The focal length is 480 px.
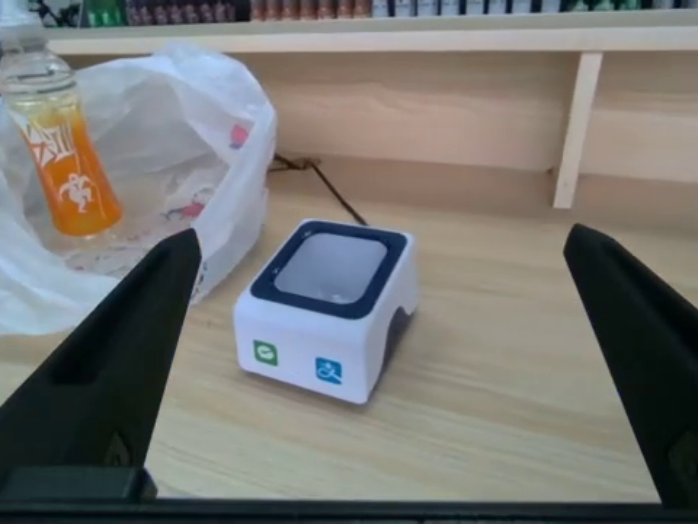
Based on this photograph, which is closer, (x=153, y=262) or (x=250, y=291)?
(x=153, y=262)

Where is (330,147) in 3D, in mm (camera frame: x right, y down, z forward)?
(-26, -164, 690)

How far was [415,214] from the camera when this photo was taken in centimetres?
52.1

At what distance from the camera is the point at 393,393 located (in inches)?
12.58

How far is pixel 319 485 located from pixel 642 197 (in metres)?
0.452

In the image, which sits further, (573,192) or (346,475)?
(573,192)

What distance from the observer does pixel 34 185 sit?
0.485 meters

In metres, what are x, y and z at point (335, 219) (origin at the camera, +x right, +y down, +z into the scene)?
(-0.015, -0.047, 0.529)

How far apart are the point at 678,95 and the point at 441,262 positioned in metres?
0.310

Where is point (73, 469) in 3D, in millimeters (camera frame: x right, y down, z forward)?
(-36, 27, 62)

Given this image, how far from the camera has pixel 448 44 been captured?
0.465 m

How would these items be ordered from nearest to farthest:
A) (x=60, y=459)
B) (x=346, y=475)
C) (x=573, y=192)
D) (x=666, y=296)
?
1. (x=60, y=459)
2. (x=666, y=296)
3. (x=346, y=475)
4. (x=573, y=192)

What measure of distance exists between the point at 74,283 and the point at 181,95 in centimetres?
21.6

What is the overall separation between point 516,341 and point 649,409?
27.3 centimetres

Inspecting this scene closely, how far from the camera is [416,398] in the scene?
315 mm

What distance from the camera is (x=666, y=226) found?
45.8 cm

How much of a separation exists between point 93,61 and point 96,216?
1.032ft

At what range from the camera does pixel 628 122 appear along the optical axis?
1.703ft

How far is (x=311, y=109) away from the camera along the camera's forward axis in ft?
2.190

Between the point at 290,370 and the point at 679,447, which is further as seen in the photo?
the point at 290,370

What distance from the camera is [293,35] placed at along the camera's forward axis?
51.8 cm

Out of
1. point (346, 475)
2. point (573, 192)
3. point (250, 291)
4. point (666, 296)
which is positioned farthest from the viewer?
point (573, 192)

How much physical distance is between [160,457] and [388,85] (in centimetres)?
49.6
